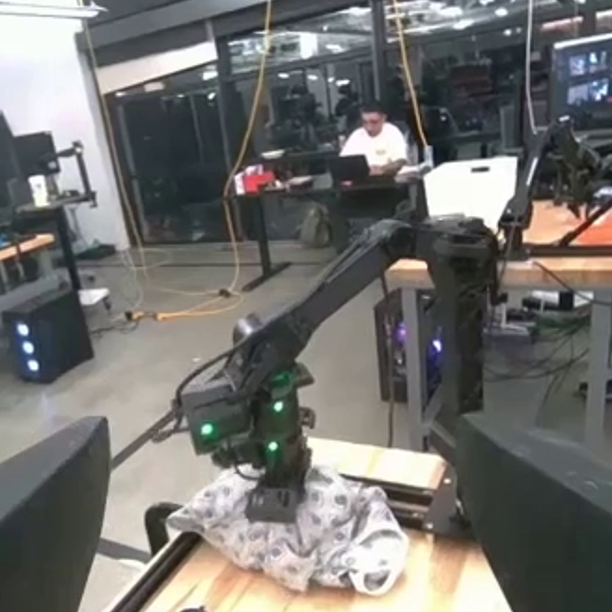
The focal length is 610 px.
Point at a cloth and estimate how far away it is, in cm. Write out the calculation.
Position in the image: (342, 545)
Endpoints: (270, 577), (319, 466)
Size in pixels = sqrt((319 - 270)^2 + (577 - 466)^2) = 121 px
Physical size ≈ 15.9 cm
Distance = focal length * physical size / size in pixels = 610 * 15.9 / 121 = 80.2 cm
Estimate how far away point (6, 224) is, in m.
3.893
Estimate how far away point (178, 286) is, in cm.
544.6
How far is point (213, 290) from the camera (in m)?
5.245
